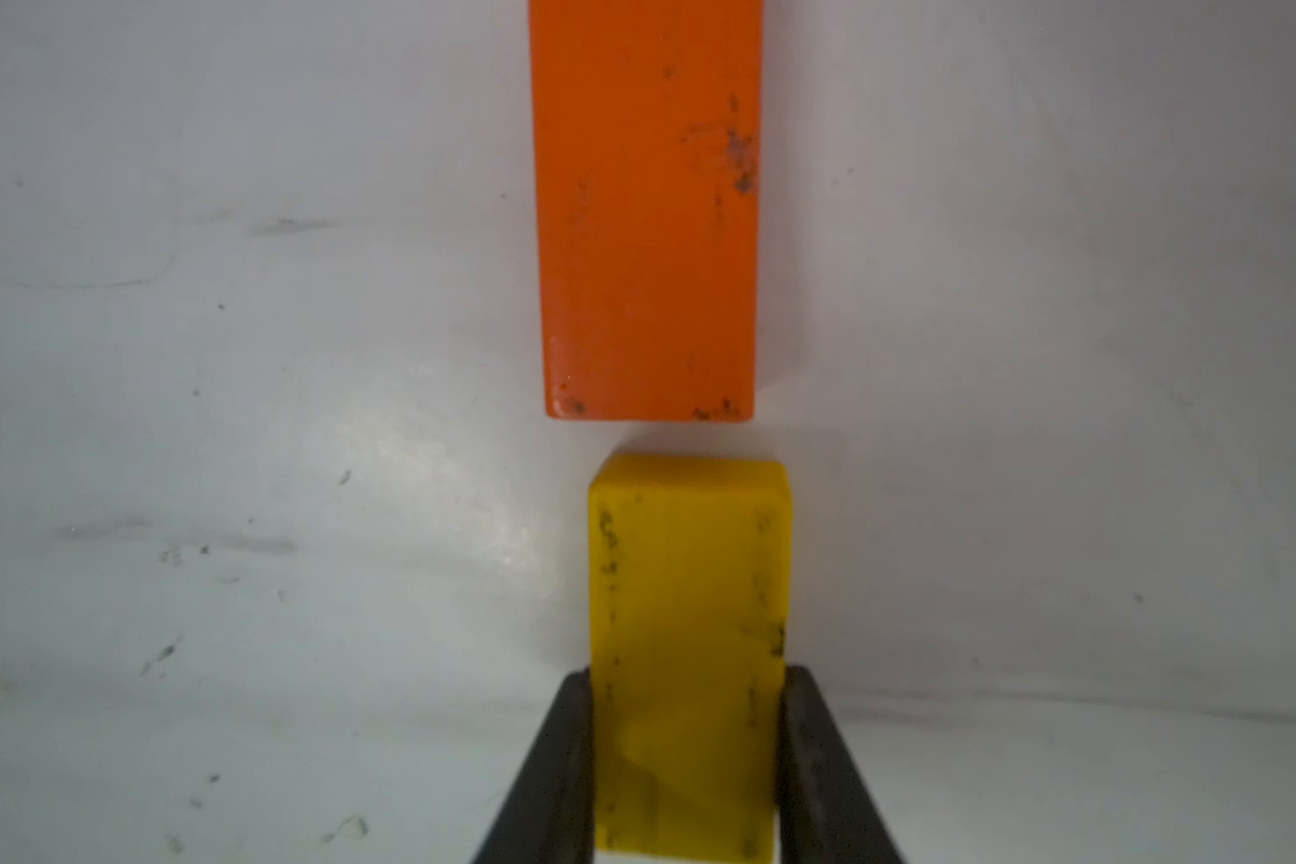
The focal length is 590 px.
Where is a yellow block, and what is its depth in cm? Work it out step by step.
Pixel: (691, 520)
Endpoints: (591, 655), (784, 664)
Size in the image = √((784 - 591)² + (664 - 655)²) = 193 px
True size ≈ 2.7 cm
Distance from the camera = focal length × true size / size in the image = 590 × 2.7 / 193 = 8.3 cm
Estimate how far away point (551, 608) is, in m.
0.10
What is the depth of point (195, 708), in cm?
10.9
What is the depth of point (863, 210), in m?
0.09
